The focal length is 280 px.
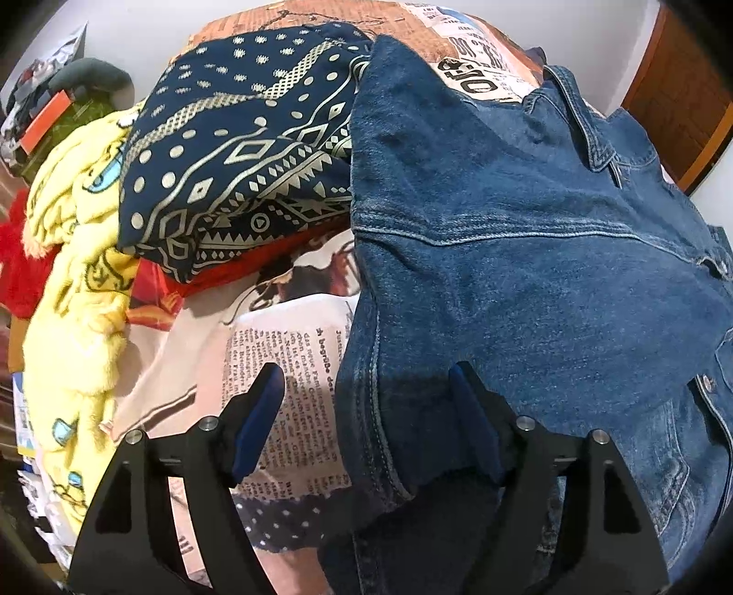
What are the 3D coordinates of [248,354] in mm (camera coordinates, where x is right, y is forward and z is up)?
(-67, 146, -33)

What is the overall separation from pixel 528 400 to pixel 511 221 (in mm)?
84

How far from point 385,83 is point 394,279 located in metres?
0.093

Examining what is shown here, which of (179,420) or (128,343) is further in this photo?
(128,343)

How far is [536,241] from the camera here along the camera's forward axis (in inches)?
4.63

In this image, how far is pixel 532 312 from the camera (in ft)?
0.336

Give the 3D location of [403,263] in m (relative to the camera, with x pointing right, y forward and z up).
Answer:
(0.015, 0.114, 0.013)

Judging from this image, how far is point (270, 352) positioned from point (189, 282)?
0.085 metres

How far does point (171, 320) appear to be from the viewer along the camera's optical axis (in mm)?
199

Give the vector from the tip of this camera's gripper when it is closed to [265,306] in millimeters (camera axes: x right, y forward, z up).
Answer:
(-61, 31, 28)

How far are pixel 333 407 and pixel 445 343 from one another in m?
0.064

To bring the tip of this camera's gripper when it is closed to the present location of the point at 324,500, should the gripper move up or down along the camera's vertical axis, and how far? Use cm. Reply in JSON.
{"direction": "down", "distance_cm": 7.1}

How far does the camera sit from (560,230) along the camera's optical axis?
0.120m

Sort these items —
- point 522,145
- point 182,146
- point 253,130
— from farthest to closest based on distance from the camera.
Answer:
point 522,145, point 253,130, point 182,146

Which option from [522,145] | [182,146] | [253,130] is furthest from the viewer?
[522,145]

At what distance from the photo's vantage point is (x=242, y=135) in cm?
12.1

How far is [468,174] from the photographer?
13.3 centimetres

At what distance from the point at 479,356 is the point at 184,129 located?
0.187m

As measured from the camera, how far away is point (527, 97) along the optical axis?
17.6cm

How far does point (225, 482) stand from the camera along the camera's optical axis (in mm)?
51

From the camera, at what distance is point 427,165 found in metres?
0.125

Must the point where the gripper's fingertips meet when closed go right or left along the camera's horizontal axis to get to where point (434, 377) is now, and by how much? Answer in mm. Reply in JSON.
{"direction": "right", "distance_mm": 27}

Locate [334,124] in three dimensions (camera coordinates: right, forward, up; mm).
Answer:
(-21, 154, 109)

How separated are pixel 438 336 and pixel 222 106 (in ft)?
0.587

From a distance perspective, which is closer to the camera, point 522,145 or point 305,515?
point 305,515

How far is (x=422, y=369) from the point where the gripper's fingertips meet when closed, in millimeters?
33

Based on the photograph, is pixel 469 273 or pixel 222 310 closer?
pixel 469 273
